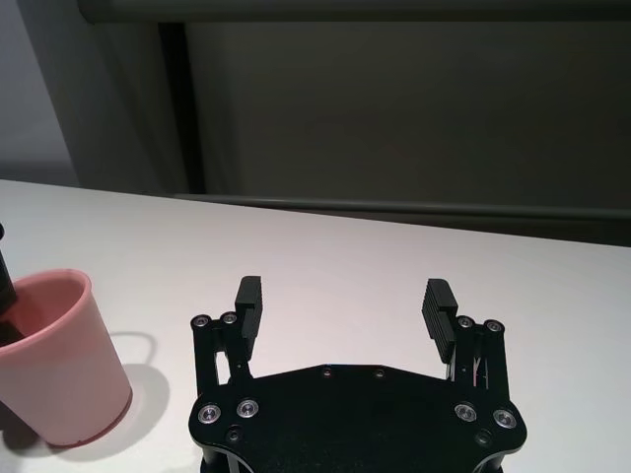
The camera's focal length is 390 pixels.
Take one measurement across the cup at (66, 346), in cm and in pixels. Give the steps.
Physical span ≈ 10.3 cm
Edges: (66, 269), (66, 448)
Span in pixels = 448 - 269 = 179 px
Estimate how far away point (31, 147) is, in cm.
59.7
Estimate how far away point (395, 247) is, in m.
0.41
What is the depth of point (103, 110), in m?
0.67
